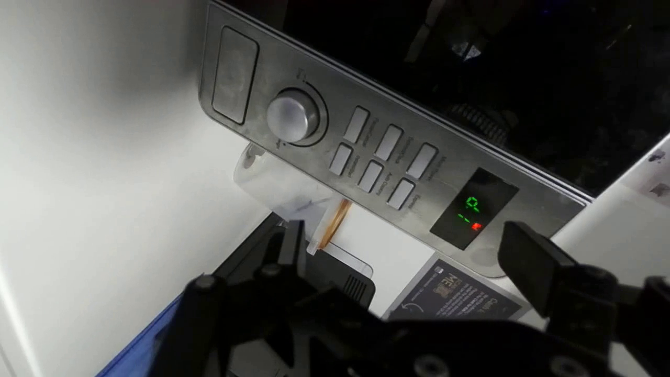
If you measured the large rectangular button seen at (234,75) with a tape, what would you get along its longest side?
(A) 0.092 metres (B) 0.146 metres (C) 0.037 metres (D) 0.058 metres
D
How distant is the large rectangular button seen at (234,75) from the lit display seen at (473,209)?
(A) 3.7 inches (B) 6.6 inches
B
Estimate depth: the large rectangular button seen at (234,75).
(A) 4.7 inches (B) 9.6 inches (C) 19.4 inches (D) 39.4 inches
B
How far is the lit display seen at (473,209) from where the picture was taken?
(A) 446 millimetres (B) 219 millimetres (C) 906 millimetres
B
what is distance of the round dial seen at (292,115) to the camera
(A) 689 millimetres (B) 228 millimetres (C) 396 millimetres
B
